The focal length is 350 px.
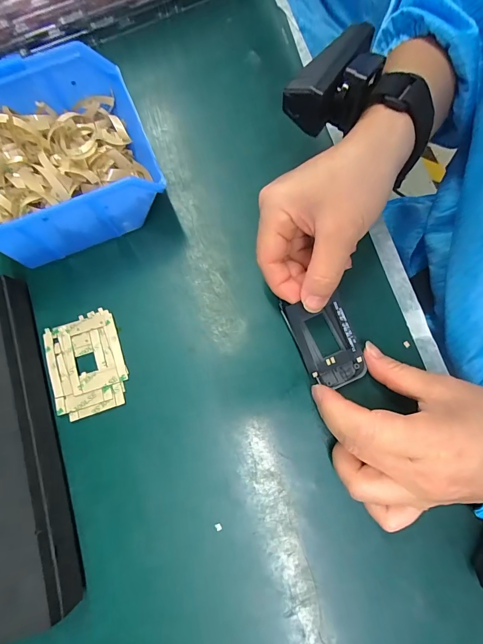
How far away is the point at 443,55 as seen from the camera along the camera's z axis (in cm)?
22.1

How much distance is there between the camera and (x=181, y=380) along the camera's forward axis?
0.832 ft

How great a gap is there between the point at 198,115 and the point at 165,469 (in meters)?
0.295

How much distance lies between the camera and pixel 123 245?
279 mm

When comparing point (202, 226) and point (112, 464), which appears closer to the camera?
point (112, 464)

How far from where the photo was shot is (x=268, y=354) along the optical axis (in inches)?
10.20

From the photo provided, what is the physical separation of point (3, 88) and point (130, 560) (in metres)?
0.335

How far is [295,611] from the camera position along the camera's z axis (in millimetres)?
217

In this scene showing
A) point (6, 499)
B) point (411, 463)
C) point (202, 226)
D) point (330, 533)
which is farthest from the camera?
point (202, 226)

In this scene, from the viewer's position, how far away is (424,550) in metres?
0.223

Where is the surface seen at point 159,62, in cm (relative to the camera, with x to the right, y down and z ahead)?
(-7.9, -25.1, 33.8)

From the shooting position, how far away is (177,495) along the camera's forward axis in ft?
0.773

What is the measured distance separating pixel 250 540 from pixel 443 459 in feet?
0.432

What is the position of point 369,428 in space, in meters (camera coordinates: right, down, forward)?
(0.066, 0.055, 0.180)

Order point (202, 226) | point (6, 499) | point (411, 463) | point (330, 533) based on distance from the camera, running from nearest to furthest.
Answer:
point (411, 463) < point (6, 499) < point (330, 533) < point (202, 226)

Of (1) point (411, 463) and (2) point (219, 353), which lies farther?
(2) point (219, 353)

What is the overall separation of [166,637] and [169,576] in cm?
3.3

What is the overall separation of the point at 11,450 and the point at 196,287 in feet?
0.520

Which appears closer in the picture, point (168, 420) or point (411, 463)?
point (411, 463)

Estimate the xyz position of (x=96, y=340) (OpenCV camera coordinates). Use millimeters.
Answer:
(-107, 13, 258)

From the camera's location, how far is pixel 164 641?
21.8 cm

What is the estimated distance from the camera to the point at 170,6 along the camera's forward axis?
33.0cm

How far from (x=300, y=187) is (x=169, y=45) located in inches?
9.95
